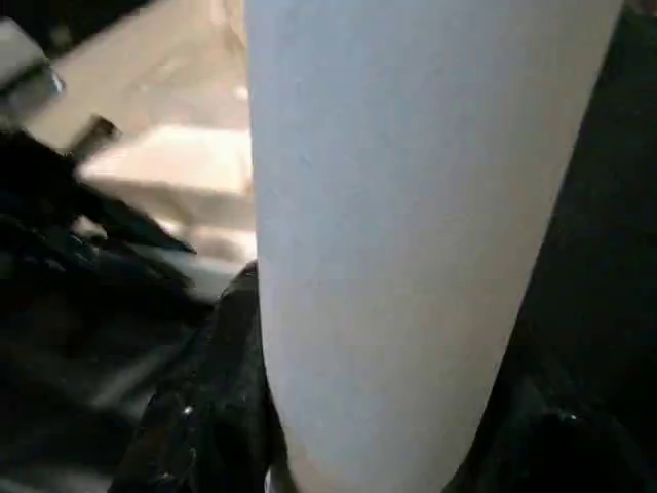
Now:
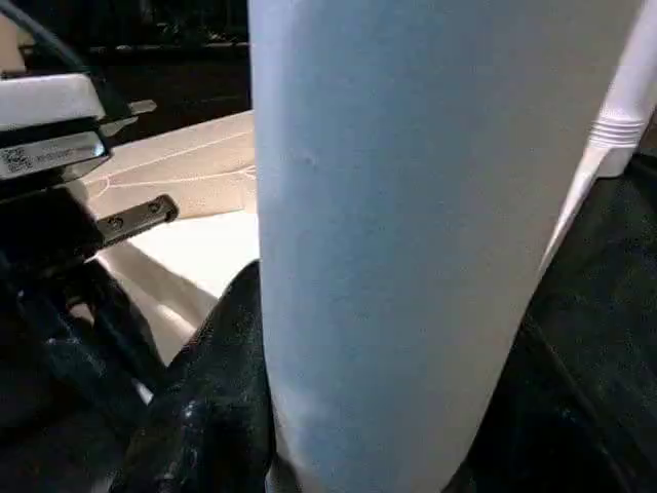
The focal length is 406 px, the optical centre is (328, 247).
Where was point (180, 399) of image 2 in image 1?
on the gripper
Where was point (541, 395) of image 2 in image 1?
on the gripper
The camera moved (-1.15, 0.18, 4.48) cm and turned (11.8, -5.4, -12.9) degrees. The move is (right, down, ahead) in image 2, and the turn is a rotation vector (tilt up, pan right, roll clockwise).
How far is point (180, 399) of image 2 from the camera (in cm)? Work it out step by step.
Match in image 1: it moves with the camera, so can't triangulate
Depth ≈ 5.7 cm
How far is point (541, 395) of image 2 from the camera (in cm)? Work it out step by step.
Match in image 1: it moves with the camera, so can't triangulate
Depth ≈ 6.1 cm
